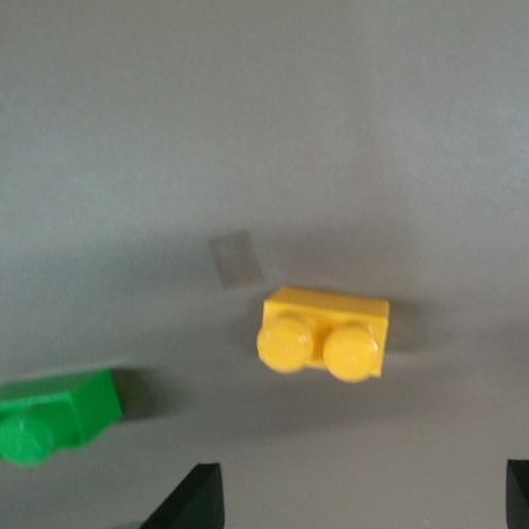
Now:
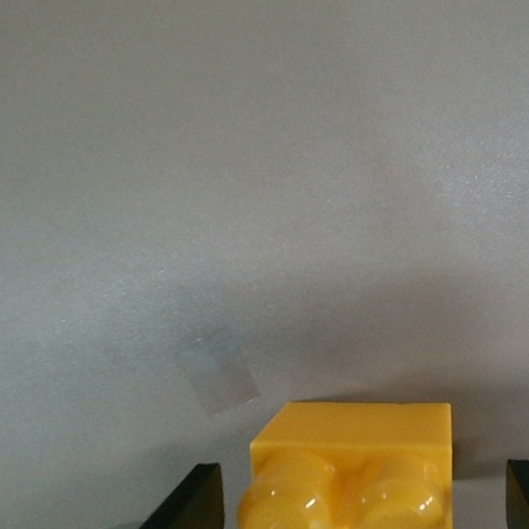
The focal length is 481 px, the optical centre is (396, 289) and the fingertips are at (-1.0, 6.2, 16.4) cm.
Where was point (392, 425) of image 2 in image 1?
[352, 306]
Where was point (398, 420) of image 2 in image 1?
[355, 304]
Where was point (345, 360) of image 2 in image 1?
[325, 264]
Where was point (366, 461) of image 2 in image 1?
[335, 322]
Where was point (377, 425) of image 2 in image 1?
[342, 305]
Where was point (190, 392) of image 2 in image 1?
[214, 270]
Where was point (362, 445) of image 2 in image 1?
[333, 313]
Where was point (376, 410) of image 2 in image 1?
[341, 298]
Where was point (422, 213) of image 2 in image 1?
[390, 175]
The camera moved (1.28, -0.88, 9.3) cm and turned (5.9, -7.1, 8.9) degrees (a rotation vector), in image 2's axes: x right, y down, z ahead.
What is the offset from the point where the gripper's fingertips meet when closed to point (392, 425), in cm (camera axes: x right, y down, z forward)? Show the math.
Same point in image 1: (352, 306)
Lens distortion: small
Corrected for the turn = (352, 306) rotated by (-5.9, 7.1, -8.9) degrees = (418, 358)
Disparity in y = 358 - 425 = -67 px
Pixels from centre = 358 - 289 = 69 px
Depth = (focal length × move down - pixels from centre × move ahead) / disparity = (481 × (-0.88) - 69 × 9.3) / (-67) = (-423.28 - 641.7) / (-67) = -1064.98 / (-67) = 15.9 cm
Right of the camera = (x - centre x) × depth / focal length = (392 - 396) × 15.9 / 481 = -0.1 cm
Down from the camera = (y - centre y) × depth / focal length = (425 - 289) × 15.9 / 481 = 4.5 cm
From the fingertips = (right, down, depth) - fingertips = (-0.1, 4.5, 15.9) - (-1.0, 6.2, 16.4) = (0.9, -1.7, -0.5) cm
Between the fingers? maybe
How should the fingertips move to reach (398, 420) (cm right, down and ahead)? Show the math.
Same point in image 1: (355, 304)
Lens distortion: small
Corrected for the turn = (355, 304) rotated by (-5.9, 7.1, -8.9) degrees = (421, 355)
Disparity in y = 355 - 420 = -65 px
Pixels from centre = 355 - 289 = 66 px
Depth = (focal length × move down - pixels from centre × move ahead) / disparity = (481 × (-0.88) - 66 × 9.3) / (-65) = (-423.28 - 613.8) / (-65) = -1037.08 / (-65) = 16.0 cm
Right of the camera = (x - centre x) × depth / focal length = (398 - 396) × 16.0 / 481 = 0.1 cm
Down from the camera = (y - centre y) × depth / focal length = (420 - 289) × 16.0 / 481 = 4.4 cm
From the fingertips = (right, down, depth) - fingertips = (0.1, 4.4, 16.0) - (-1.0, 6.2, 16.4) = (1.1, -1.8, -0.4) cm
Between the fingers? no
